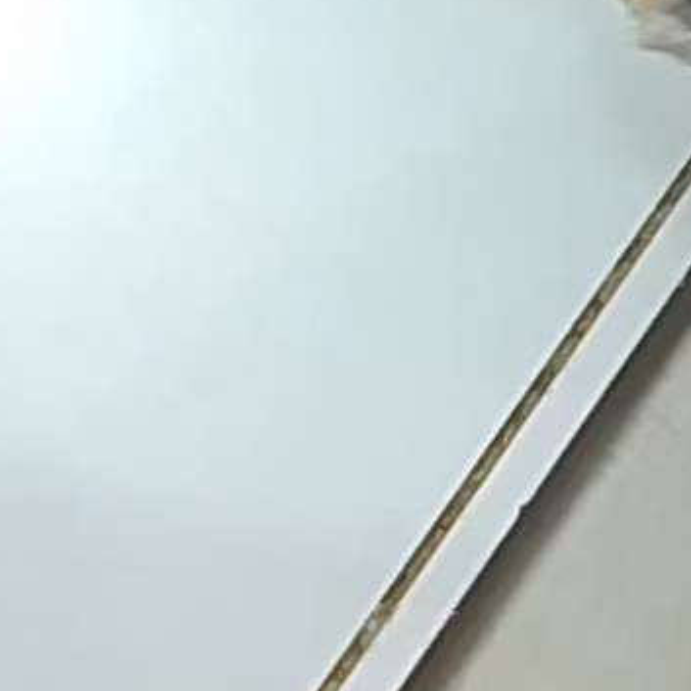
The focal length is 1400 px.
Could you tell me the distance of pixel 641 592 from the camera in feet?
1.335

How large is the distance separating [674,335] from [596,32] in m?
0.100

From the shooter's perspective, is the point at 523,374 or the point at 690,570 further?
the point at 690,570

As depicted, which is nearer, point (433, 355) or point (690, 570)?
point (433, 355)

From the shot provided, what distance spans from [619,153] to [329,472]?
0.110 m

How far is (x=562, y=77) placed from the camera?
1.161 ft

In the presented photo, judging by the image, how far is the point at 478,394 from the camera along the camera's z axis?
35.6 cm

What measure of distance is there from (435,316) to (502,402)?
0.090 ft

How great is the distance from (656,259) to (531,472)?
0.063 meters

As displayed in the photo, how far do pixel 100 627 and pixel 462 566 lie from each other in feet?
0.294

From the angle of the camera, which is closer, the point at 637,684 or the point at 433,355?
the point at 433,355

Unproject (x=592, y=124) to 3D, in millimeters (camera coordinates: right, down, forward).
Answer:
(64, -57, 354)

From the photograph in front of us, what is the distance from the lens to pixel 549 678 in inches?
16.08

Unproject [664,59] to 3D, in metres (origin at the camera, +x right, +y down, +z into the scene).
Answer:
(0.083, -0.074, 0.352)

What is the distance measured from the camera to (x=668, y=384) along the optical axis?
1.336 feet

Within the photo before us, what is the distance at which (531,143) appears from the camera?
0.355m

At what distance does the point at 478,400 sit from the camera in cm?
35.6

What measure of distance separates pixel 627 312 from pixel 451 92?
72mm

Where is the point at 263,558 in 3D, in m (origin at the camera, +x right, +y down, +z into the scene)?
(-0.020, 0.052, 0.361)

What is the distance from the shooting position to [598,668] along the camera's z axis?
0.408 metres

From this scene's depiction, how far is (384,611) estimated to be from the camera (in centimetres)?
35.8
